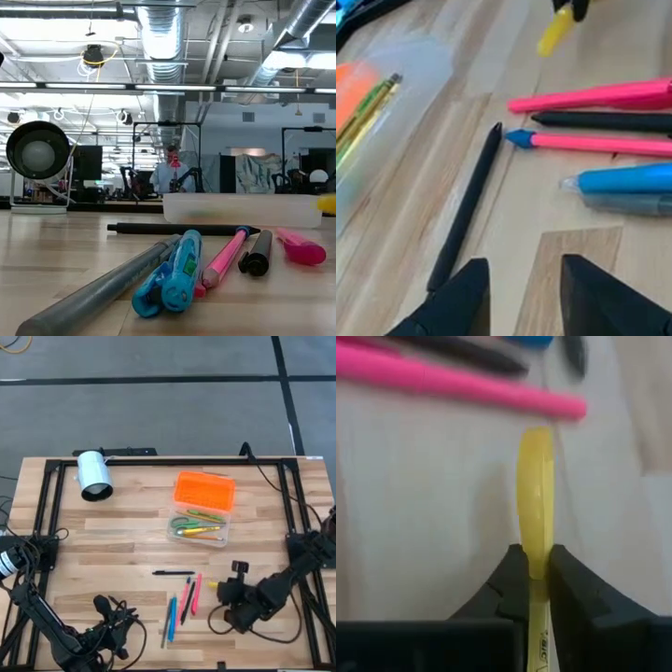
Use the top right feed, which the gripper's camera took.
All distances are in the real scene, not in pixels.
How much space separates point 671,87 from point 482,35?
261 millimetres

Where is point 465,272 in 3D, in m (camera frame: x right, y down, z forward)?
(-0.008, 0.021, 0.093)

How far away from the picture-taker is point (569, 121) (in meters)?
0.301

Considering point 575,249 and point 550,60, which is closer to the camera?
point 575,249

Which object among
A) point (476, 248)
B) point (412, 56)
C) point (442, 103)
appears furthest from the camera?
point (412, 56)

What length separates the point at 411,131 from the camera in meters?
0.430

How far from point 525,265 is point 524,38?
24.0cm

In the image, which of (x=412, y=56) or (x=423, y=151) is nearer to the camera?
(x=423, y=151)

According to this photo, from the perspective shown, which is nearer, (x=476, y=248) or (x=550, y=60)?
(x=476, y=248)

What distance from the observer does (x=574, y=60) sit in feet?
1.171

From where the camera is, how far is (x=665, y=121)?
0.833 ft

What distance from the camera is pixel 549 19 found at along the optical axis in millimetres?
424

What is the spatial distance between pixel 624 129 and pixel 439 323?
0.224 meters

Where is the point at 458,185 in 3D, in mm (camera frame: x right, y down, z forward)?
(-32, 13, 334)

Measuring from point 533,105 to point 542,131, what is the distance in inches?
1.02

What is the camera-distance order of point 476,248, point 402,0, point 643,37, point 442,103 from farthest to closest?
point 402,0 > point 442,103 > point 643,37 > point 476,248

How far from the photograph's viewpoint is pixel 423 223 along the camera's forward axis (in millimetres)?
326

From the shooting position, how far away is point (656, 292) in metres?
0.200

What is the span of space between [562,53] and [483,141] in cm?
9.3

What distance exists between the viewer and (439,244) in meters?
0.302

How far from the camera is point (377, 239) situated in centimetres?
34.4

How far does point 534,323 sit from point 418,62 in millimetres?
338

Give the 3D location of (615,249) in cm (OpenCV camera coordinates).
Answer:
(5.3, 3.9, 22.6)
